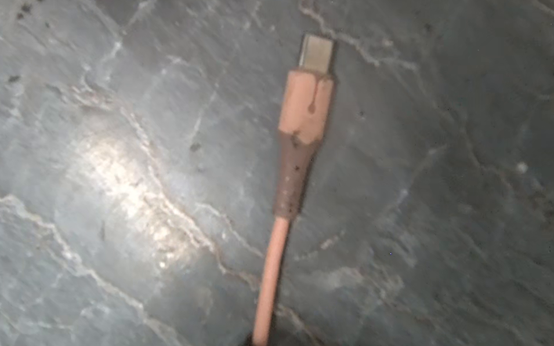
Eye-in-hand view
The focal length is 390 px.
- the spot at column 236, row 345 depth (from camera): 0.099 m.
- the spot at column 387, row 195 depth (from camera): 0.095 m.
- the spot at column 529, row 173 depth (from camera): 0.094 m.
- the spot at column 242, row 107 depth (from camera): 0.093 m.
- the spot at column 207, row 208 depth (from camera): 0.095 m.
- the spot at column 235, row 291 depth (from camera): 0.097 m.
